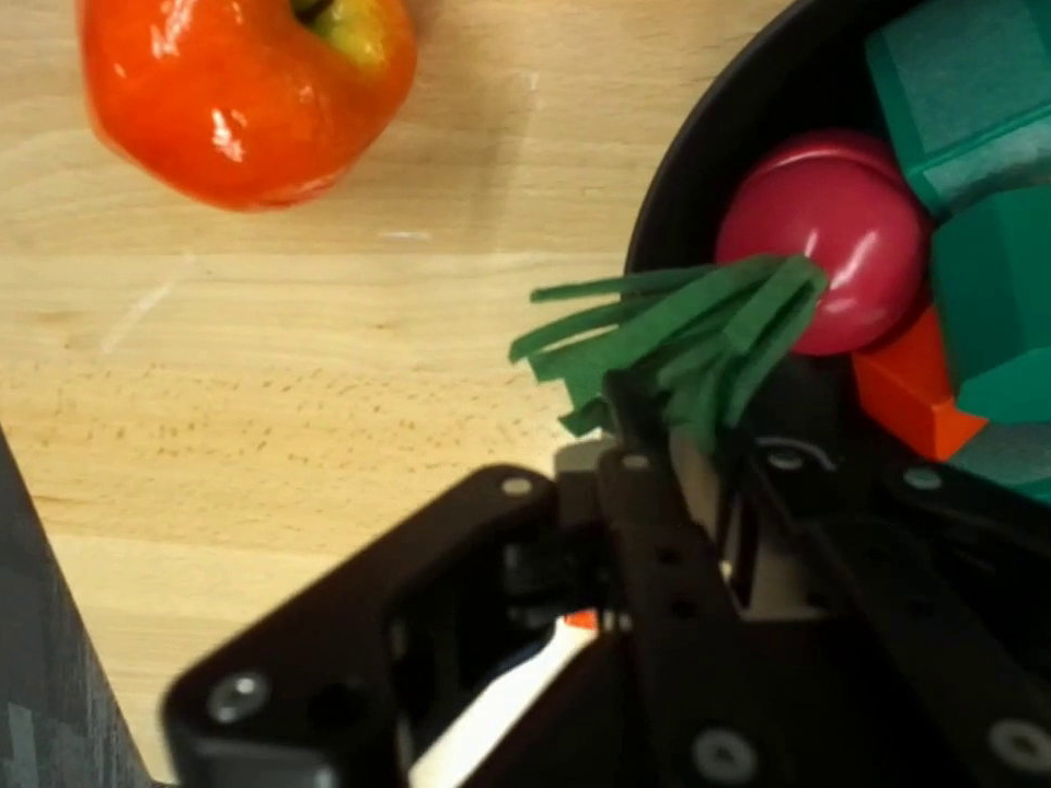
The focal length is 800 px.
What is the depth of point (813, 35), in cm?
16.7
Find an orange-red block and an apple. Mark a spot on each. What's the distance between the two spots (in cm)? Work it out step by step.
Orange-red block: pixel (902, 368), depth ≈ 19.2 cm
Apple: pixel (245, 89), depth ≈ 17.4 cm
Gap across the image ≈ 16.2 cm
Depth gap = 19.2 − 17.4 = 1.8 cm
Total distance = √(gap across the image² + depth gap²) = √(16.2² + 1.8²) = 16.3 cm
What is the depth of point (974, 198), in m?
0.171
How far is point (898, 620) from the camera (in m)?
0.085
